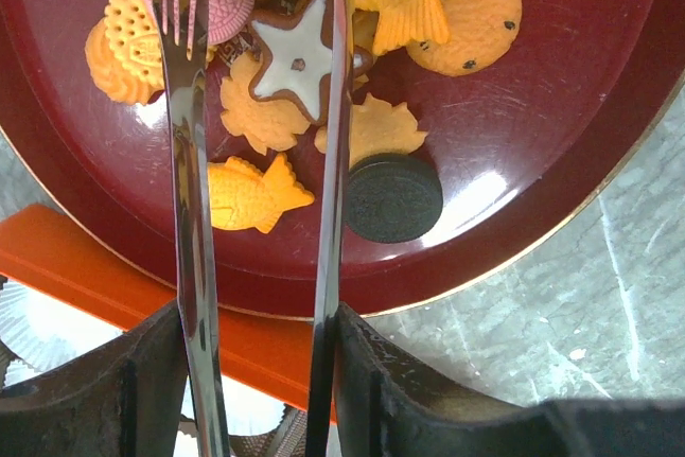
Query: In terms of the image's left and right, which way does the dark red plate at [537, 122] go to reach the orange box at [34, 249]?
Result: Left.
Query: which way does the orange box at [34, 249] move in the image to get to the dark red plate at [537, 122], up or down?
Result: Up.
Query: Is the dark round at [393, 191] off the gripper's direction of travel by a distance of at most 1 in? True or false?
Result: False.
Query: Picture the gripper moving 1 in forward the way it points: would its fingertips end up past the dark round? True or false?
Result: False.
